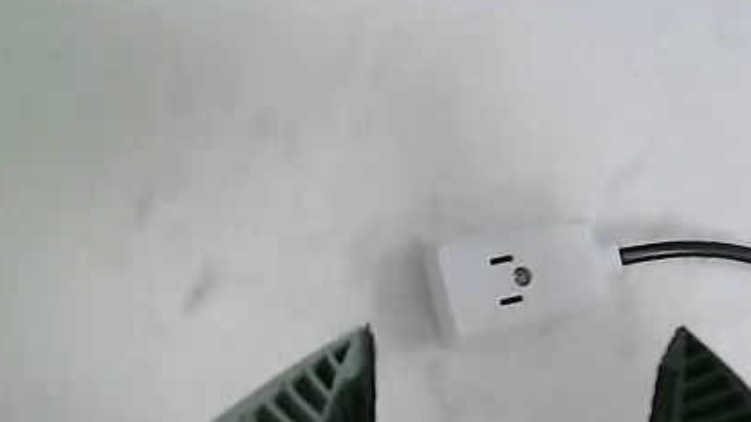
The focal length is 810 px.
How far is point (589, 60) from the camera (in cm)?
28.6
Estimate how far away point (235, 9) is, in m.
0.273
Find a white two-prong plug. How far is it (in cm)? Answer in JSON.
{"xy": [524, 278], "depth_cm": 25.2}
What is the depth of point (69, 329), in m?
0.243
